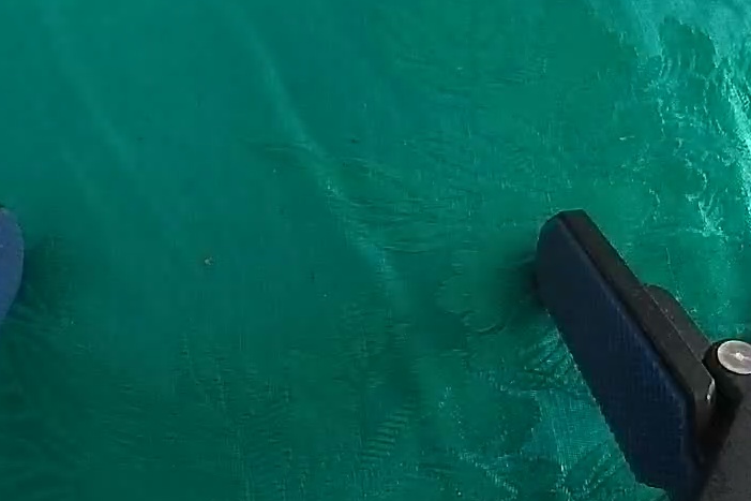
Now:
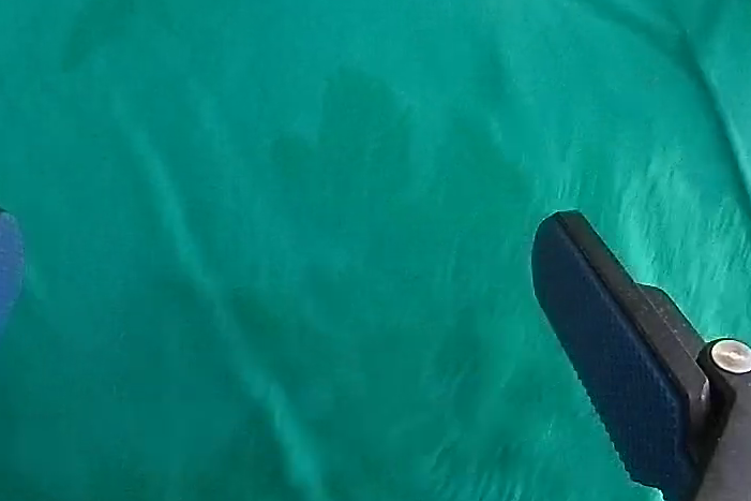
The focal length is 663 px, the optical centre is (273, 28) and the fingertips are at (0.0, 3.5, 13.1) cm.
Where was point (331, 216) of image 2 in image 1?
[432, 82]
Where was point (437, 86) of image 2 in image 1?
out of view
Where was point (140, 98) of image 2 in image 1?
out of view
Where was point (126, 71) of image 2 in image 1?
out of view
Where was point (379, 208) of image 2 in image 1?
[479, 77]
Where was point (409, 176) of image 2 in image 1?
[508, 47]
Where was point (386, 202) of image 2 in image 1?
[486, 70]
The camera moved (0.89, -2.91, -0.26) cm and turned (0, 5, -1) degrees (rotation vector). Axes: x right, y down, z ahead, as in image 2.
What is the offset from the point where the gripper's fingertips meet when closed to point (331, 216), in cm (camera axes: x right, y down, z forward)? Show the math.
Match in image 1: (432, 82)
Lens distortion: small
Without the rotation = (432, 82) rotated by (0, -5, 1) degrees = (371, 83)
Parallax in y = 83 − 216 = -133 px
Pixels from centre = 83 − 28 = 55 px
Depth = (focal length × move down − pixels from centre × move ahead) / parallax = (663 × (-2.91) − 55 × (-0.26)) / (-133) = (-1929.33 − (-14.3)) / (-133) = -1915.03 / (-133) = 14.4 cm
Right of the camera = (x − centre x) × depth / focal length = (331 − 273) × 14.4 / 663 = 1.3 cm
Down from the camera = (y − centre y) × depth / focal length = (216 − 28) × 14.4 / 663 = 4.1 cm
From the fingertips = (right, down, depth) − fingertips = (1.3, 4.1, 14.4) − (0.0, 3.5, 13.1) = (1.3, 0.6, 1.3) cm
Between the fingers? maybe
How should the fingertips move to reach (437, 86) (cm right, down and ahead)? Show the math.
Match in image 1: out of view, so can't triangulate
Depth ≈ 16.2 cm
Right of the camera = (x − centre x) × depth / focal length = (437 − 273) × 16.2 / 663 = 4.0 cm
Down from the camera = (y − centre y) × depth / focal length = (86 − 28) × 16.2 / 663 = 1.4 cm
From the fingertips = (right, down, depth) − fingertips = (4.0, 1.4, 16.2) − (0.0, 3.5, 13.1) = (4.0, -2.1, 3.1) cm
Between the fingers? no
